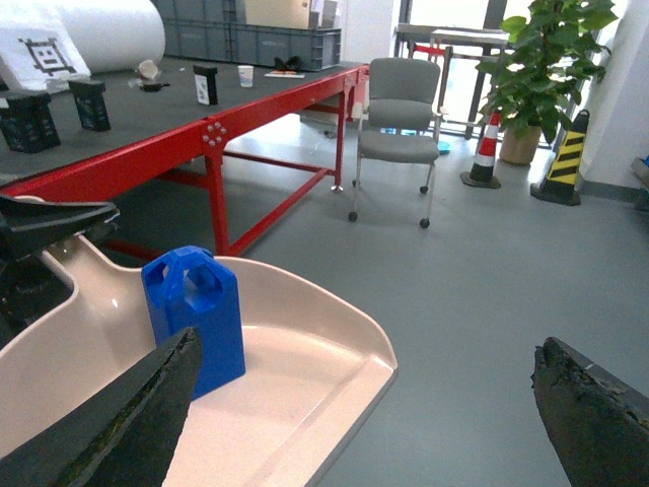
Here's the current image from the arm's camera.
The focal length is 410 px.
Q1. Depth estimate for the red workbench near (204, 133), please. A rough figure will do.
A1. 53in, roughly.

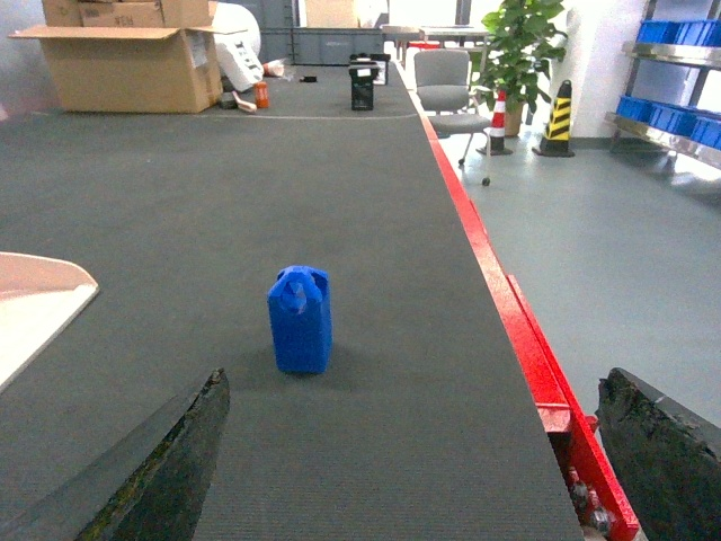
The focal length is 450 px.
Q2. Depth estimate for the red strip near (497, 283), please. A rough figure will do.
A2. 22in, roughly.

